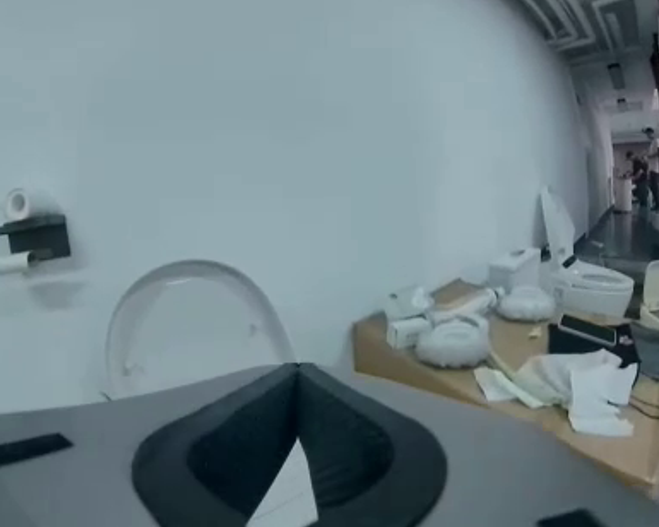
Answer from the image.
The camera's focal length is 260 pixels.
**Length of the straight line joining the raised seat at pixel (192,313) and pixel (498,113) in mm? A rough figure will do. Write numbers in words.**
one thousand seven hundred millimetres

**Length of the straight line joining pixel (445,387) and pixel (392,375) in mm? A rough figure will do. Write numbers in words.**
one hundred eighty-six millimetres

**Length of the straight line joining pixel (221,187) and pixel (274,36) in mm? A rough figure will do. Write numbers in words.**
four hundred ninety-three millimetres

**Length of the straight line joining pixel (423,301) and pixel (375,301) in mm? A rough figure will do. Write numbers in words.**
one hundred seventy-seven millimetres

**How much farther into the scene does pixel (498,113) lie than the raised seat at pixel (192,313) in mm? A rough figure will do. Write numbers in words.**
seven hundred twenty-four millimetres

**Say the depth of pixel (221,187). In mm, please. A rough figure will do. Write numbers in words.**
five hundred ninety-nine millimetres

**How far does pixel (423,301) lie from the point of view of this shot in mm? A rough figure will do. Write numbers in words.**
seven hundred eighty-one millimetres

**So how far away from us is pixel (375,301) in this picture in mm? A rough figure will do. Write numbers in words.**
nine hundred three millimetres

